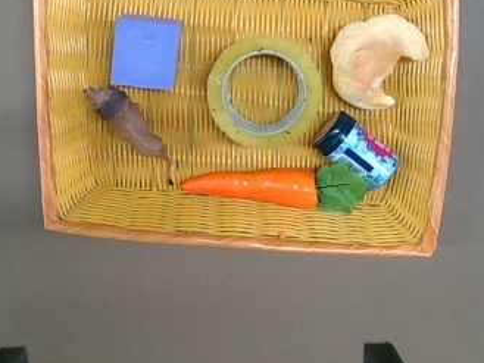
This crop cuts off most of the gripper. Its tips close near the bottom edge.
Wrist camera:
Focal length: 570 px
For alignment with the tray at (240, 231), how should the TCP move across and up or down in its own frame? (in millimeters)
It's 19 mm to the right and 73 mm down in the gripper's frame.
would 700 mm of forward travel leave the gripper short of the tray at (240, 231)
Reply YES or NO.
NO
